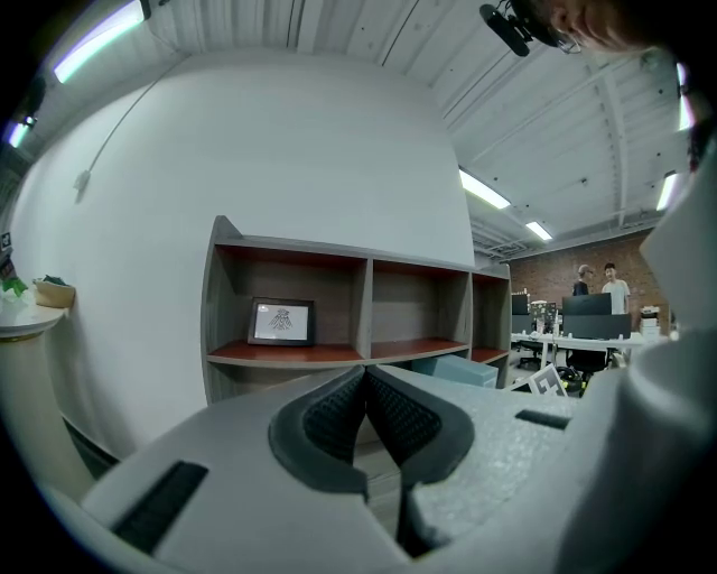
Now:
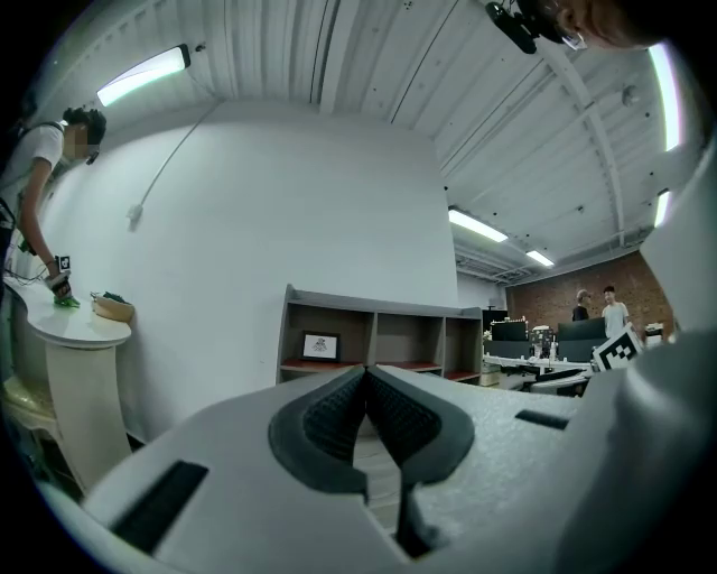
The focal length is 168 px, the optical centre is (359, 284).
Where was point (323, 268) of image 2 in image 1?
[286, 204]
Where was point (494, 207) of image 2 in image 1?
[495, 171]
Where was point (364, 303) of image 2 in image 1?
[350, 250]
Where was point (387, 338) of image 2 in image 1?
[387, 306]
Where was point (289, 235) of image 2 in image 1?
[241, 165]
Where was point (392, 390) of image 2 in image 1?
on the gripper
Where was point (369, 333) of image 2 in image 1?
[359, 299]
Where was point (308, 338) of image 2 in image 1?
[262, 309]
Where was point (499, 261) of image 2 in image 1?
[495, 233]
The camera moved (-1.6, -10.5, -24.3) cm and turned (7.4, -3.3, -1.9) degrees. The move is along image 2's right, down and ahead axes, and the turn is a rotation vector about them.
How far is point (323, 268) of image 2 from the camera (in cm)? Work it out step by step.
Match in image 1: (286, 204)
Lens distortion: too large to triangulate
Estimated depth ≈ 70.3 cm
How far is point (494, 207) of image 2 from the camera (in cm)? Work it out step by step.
Match in image 1: (495, 171)
Lens distortion: too large to triangulate
Estimated depth ≈ 192.1 cm
